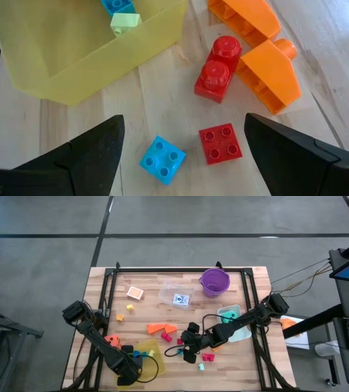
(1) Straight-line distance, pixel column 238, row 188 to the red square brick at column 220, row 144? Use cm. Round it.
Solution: 4 cm
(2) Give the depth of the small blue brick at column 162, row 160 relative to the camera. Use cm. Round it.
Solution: 19 cm
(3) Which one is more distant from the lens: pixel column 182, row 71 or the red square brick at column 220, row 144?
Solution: pixel column 182, row 71
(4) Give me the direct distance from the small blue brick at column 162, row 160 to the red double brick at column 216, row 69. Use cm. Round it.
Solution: 10 cm
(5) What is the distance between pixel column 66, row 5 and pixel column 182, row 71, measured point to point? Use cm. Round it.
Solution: 21 cm
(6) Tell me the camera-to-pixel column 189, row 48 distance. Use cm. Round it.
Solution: 25 cm
